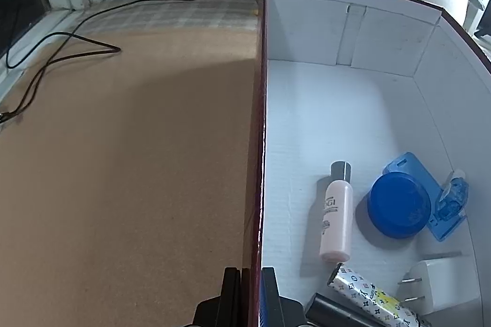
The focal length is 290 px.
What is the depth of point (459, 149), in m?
0.21
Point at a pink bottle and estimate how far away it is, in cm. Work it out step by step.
Position in the image: (333, 218)
Edge pixels: (323, 210), (352, 212)
Size in pixels = sqrt((352 - 323)**2 + (212 - 210)**2) = 29 px
Real size ~ 2.0 cm
Distance from the camera = focal length * real size / size in pixels = 290 * 2.0 / 29 = 20.0 cm
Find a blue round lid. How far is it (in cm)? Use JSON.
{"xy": [398, 205], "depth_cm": 18.7}
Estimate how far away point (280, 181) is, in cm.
21.1
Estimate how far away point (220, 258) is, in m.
0.18
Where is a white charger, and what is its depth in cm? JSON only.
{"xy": [440, 284], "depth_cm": 15.1}
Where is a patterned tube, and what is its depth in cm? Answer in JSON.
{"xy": [377, 303], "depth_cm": 15.2}
